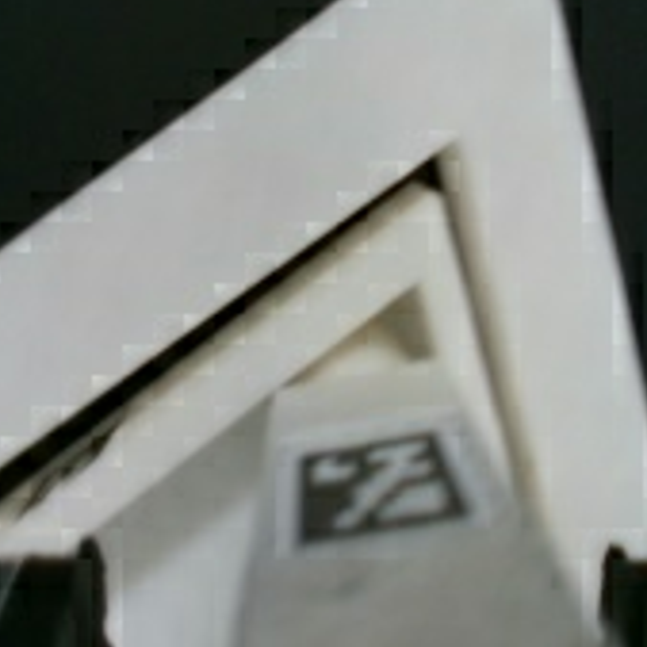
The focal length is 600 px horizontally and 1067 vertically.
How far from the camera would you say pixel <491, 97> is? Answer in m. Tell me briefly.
The distance between the lens and pixel <491, 97> is 0.100 meters.

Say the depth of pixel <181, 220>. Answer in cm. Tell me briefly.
Pixel <181, 220> appears at a camera distance of 10.2 centimeters.

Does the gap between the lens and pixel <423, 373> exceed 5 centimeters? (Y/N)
Y

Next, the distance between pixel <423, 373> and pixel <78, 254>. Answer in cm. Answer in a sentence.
Taking depth into account, pixel <423, 373> and pixel <78, 254> are 6.0 centimeters apart.

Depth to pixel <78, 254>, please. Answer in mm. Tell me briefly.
Looking through the camera, pixel <78, 254> is about 102 millimeters away.

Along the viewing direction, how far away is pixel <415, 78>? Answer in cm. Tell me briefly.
Pixel <415, 78> is at a depth of 10.0 centimeters.

